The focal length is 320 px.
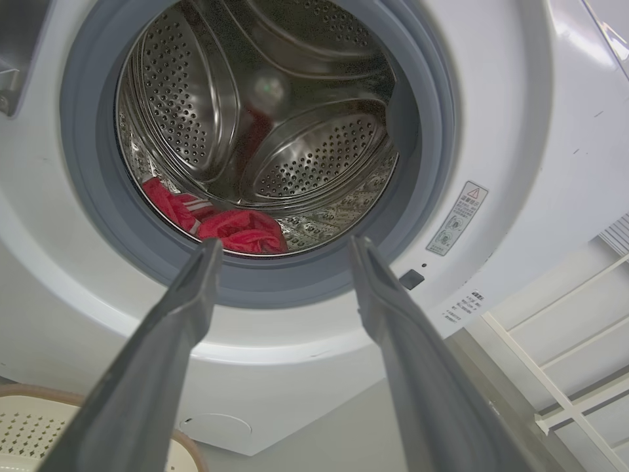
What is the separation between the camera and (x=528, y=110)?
0.271 m

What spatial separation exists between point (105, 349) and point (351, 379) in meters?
0.319

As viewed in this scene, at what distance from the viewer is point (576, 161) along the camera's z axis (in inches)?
11.35

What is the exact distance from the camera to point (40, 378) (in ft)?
1.333

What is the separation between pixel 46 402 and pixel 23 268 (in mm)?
163

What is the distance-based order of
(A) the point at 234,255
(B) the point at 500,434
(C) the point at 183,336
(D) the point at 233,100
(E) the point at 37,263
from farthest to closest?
(D) the point at 233,100
(A) the point at 234,255
(E) the point at 37,263
(C) the point at 183,336
(B) the point at 500,434

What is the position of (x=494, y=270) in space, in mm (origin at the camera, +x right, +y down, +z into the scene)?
(190, 36, 356)

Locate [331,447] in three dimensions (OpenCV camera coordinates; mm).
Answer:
(37, 481, 746)

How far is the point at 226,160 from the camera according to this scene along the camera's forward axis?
68.0 centimetres

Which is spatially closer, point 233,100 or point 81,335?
point 81,335

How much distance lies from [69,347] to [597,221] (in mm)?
599

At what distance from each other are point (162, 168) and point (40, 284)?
382mm

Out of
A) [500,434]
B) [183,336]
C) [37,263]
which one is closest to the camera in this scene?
[500,434]

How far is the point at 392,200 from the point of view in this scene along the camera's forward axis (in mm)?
362

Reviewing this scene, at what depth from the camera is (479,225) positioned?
1.119 feet

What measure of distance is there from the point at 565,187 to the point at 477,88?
12.9 centimetres

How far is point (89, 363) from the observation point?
1.293ft

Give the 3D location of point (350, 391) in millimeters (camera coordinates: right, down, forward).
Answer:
(50, 223, 472)

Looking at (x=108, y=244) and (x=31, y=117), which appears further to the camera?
(x=108, y=244)

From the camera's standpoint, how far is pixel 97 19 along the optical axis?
0.692 feet

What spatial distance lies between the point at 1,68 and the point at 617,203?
539 millimetres

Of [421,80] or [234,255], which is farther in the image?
[234,255]

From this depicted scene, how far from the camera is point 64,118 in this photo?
0.807ft
